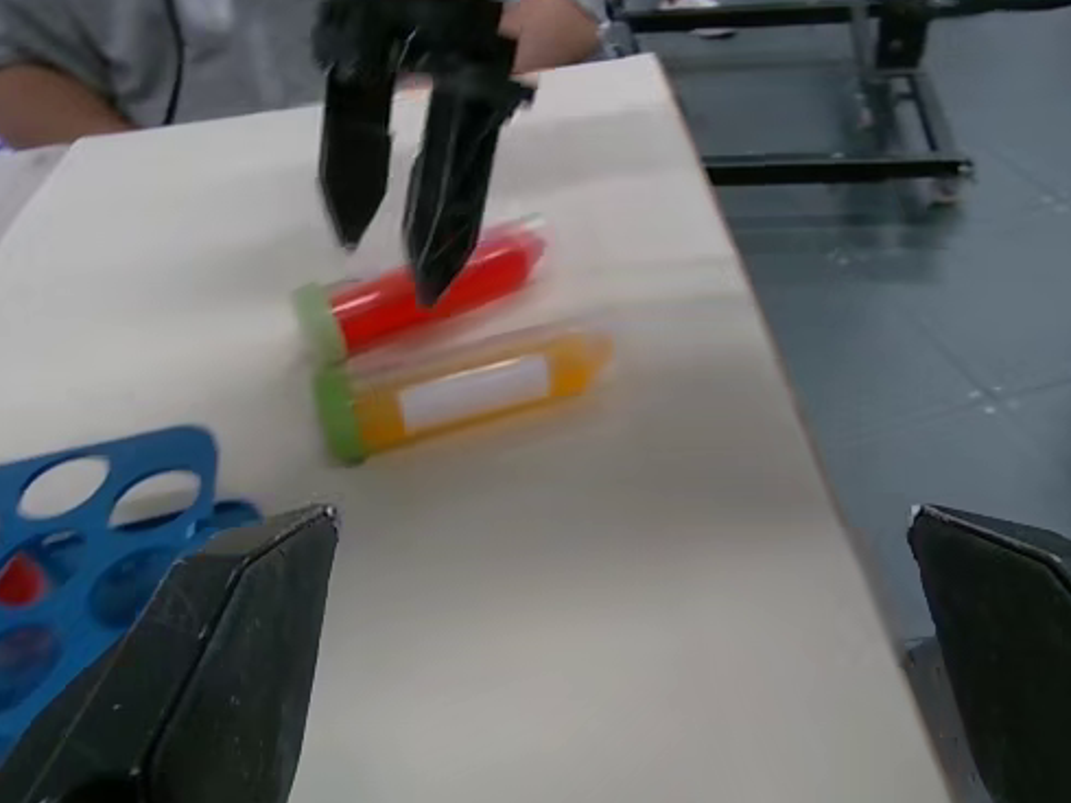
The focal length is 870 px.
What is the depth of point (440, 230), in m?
0.317
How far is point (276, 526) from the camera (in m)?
0.088
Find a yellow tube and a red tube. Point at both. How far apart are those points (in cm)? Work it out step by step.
Yellow tube: at (372, 414), depth ≈ 31.0 cm
Red tube: at (383, 307), depth ≈ 36.2 cm
Offset in the image plane ≈ 5.0 cm
Depth offset = 36.2 - 31.0 = 5.2 cm
Total distance = sqrt(offset in the image plane^2 + depth offset^2) = sqrt(5.0^2 + 5.2^2) = 7.2 cm
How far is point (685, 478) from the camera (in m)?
0.300
